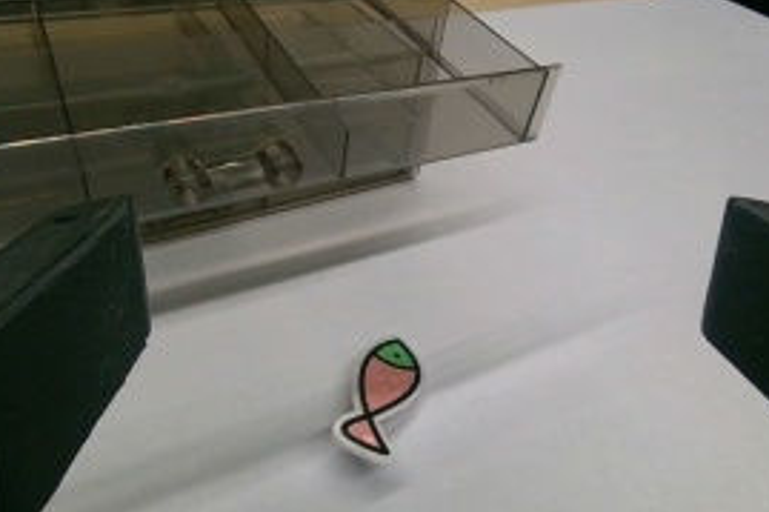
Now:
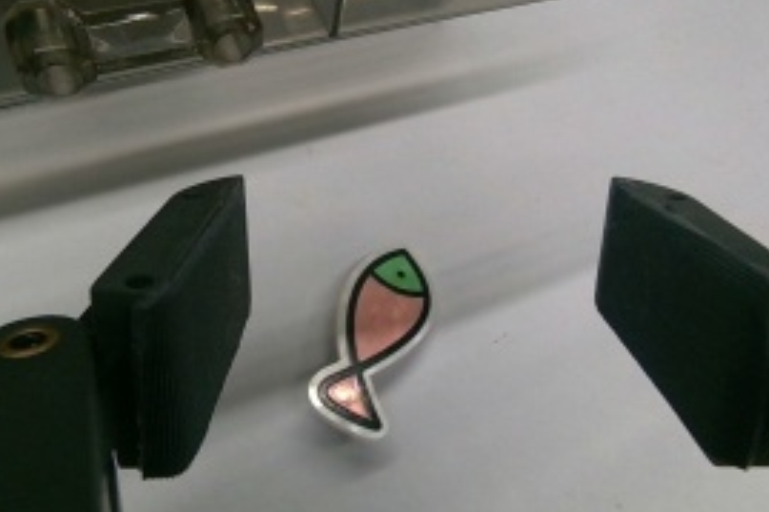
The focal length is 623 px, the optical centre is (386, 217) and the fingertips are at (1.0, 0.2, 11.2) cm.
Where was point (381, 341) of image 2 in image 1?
[386, 398]
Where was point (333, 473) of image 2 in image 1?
[356, 497]
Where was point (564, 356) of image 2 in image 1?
[529, 411]
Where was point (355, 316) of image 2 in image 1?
[365, 383]
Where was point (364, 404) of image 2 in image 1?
[374, 438]
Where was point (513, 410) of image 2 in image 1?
[492, 449]
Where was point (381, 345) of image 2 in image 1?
[386, 401]
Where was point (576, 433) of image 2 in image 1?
[542, 465]
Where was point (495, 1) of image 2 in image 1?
[445, 154]
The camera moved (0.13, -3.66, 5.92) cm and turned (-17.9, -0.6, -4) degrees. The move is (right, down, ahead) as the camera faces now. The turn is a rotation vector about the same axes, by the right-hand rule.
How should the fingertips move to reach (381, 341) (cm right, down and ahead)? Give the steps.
Same point in image 1: (386, 398)
Lens distortion: small
Corrected for the turn = (386, 398) rotated by (17.9, 0.6, 4) degrees = (387, 198)
Parallax in y = 198 - 341 = -143 px
Pixels from centre = 198 - 217 = -19 px
Depth = (focal length * move down - pixels from centre * move ahead) / parallax = (623 * (-3.66) - (-19) * 5.92) / (-143) = (-2280.18 - (-112.48)) / (-143) = -2167.7 / (-143) = 15.2 cm
Right of the camera = (x - centre x) * depth / focal length = (381 - 386) * 15.2 / 623 = -0.1 cm
Down from the camera = (y - centre y) * depth / focal length = (341 - 217) * 15.2 / 623 = 3.0 cm
Offset = (right, down, depth) - fingertips = (-0.1, 3.0, 15.2) - (1.0, 0.2, 11.2) = (-1.1, 2.8, 4.0) cm
Between the fingers? no
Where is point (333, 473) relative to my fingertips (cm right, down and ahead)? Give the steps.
Same point in image 1: (356, 497)
Lens distortion: small
Corrected for the turn = (356, 497) rotated by (17.9, 0.6, 4) degrees = (353, 284)
Parallax in y = 284 - 473 = -189 px
Pixels from centre = 284 - 217 = 67 px
Depth = (focal length * move down - pixels from centre * move ahead) / parallax = (623 * (-3.66) - 67 * 5.92) / (-189) = (-2280.18 - 396.64) / (-189) = -2676.82 / (-189) = 14.2 cm
Right of the camera = (x - centre x) * depth / focal length = (333 - 386) * 14.2 / 623 = -1.2 cm
Down from the camera = (y - centre y) * depth / focal length = (473 - 217) * 14.2 / 623 = 5.8 cm
Offset = (right, down, depth) - fingertips = (-1.2, 5.8, 14.2) - (1.0, 0.2, 11.2) = (-2.2, 5.6, 3.0) cm
Between the fingers? no
